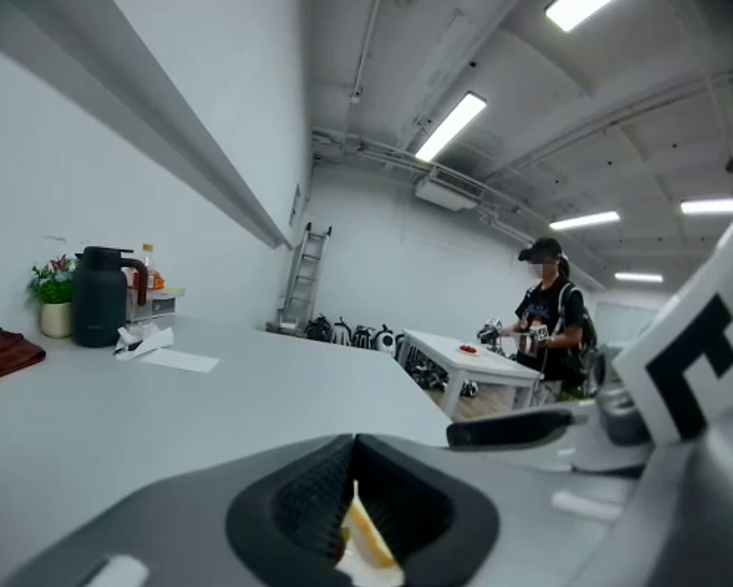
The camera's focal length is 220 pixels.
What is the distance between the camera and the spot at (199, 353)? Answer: 41.6 centimeters
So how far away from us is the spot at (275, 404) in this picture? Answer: 31.2 centimeters
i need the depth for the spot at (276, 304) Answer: 306.8 centimeters
